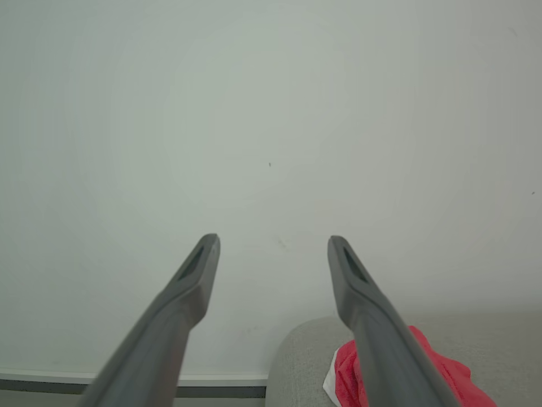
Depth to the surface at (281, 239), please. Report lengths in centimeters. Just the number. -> 58.1
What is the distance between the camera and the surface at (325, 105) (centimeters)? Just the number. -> 51.8
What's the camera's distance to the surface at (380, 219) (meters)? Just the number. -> 0.560
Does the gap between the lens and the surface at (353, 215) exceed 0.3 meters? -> yes
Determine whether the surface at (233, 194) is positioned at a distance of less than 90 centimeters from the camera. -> yes
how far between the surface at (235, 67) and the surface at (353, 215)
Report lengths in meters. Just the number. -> 0.359
